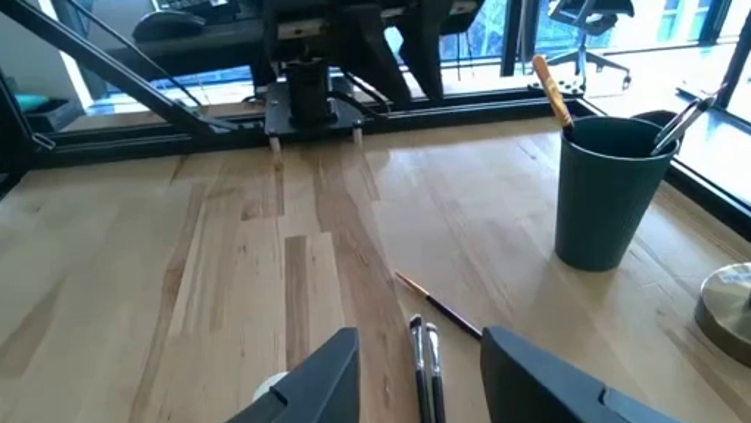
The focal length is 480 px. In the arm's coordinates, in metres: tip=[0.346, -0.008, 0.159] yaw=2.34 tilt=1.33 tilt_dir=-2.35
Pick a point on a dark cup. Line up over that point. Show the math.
Dark cup: pixel (611, 174)
Where the gripper would land: below the picture
Gap right in the picture ≈ 0.143 m
Gap up in the picture ≈ 0.229 m
Picture right, in the arm's axes = (cos(yaw), sin(yaw)) = (cos(2.34), sin(2.34)) = (-0.696, 0.718)
Picture up, in the arm's axes = (-sin(yaw), cos(yaw)) = (-0.718, -0.696)
Move = gap right × picture right + gap up × picture up = 0.143 × (-0.696, 0.718) + 0.229 × (-0.718, -0.696) = (-0.264, -0.057) m
Goal = tip + move = (0.346, -0.008) + (-0.264, -0.057) = (0.082, -0.065) m
Length of the move = √((-0.264)² + (-0.057)²) = 0.270 m
Lined up already (within 0.02 m)? 0.270 ≥ 0.02, so no
